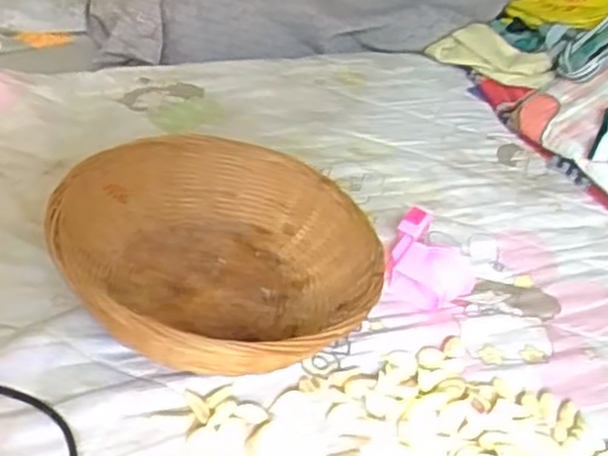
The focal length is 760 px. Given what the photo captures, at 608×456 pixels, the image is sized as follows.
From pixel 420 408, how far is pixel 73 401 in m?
0.244

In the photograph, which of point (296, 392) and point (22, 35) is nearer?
point (296, 392)

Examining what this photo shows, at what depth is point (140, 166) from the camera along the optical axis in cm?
65.0

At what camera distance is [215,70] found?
930 mm

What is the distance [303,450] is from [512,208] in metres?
0.389

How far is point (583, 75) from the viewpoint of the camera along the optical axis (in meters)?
0.924

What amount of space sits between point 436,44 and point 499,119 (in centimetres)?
19.5

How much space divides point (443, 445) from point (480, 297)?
175 millimetres

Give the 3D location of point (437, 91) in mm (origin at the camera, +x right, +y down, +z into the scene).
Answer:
(174, -178, 1007)

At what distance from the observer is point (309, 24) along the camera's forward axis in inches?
40.76

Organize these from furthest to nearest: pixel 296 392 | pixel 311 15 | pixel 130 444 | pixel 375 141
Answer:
1. pixel 311 15
2. pixel 375 141
3. pixel 296 392
4. pixel 130 444

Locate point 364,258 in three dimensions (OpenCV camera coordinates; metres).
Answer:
(0.048, 0.024, 0.612)

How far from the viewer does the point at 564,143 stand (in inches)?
34.59

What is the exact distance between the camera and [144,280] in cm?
60.4

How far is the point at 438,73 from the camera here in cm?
104.8

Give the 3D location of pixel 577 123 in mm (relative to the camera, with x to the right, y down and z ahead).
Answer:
(309, -117, 878)

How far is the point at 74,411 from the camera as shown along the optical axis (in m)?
0.498

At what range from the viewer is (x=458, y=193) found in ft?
2.596

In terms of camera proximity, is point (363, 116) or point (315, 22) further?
point (315, 22)

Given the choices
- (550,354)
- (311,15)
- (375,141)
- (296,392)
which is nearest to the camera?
(296,392)

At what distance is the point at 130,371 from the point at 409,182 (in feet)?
1.229

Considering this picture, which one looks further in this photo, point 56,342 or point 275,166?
point 275,166

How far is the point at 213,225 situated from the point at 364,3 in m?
0.515
